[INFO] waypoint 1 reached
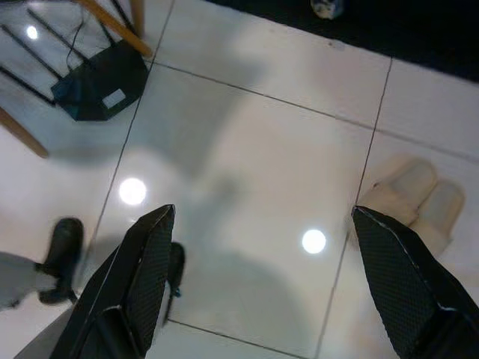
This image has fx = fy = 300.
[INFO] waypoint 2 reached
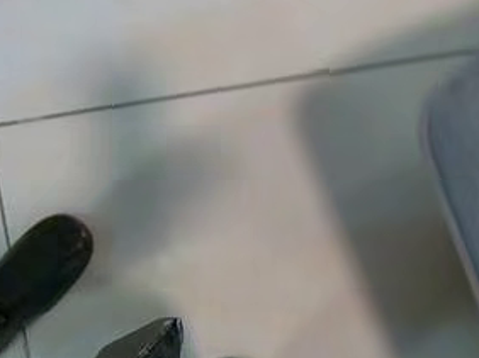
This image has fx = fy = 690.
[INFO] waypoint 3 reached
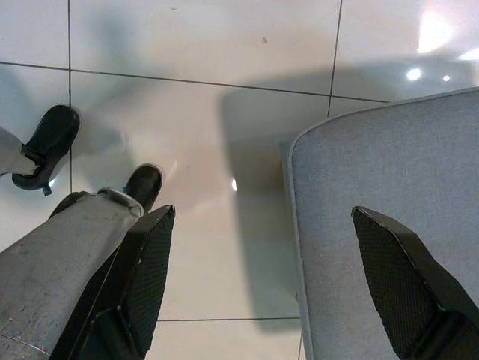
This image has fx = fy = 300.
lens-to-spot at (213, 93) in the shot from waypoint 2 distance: 69 cm
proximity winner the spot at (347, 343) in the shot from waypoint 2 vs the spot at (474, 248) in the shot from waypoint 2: The spot at (474, 248) in the shot from waypoint 2
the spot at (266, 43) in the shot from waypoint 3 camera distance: 62 cm
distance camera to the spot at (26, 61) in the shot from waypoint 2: 71 cm
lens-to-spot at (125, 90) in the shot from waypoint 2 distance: 70 cm
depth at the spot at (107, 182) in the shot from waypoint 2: 69 cm
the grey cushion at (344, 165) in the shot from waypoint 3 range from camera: 36 cm
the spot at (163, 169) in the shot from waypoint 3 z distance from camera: 64 cm
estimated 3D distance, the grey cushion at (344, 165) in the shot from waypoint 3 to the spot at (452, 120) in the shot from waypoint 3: 16 cm
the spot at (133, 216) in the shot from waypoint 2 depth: 69 cm
